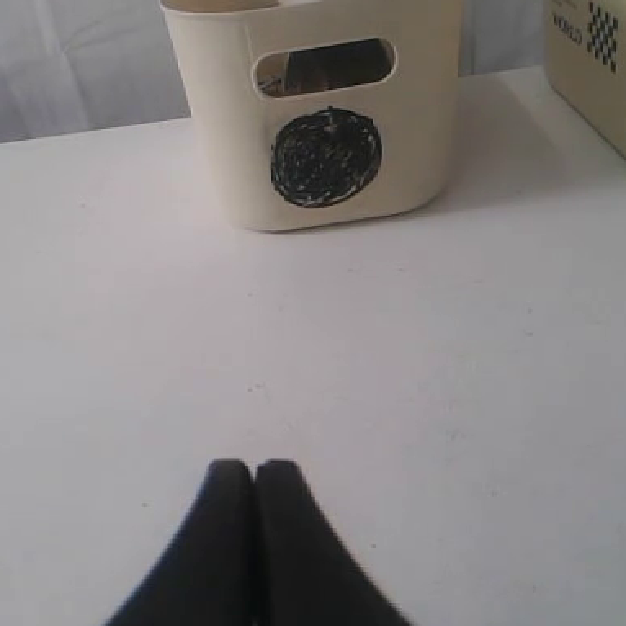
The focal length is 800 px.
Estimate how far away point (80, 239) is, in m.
0.553
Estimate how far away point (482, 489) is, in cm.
32.3
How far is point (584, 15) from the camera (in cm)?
52.9
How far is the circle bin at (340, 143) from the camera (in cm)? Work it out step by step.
Real size ~ 15.8 cm
Opposite edges: (187, 89), (456, 89)
Apparent size = 456 - 187 = 269 px
Distance from the camera = focal length * real size / apparent size = 800 * 15.8 / 269 = 47.0 cm
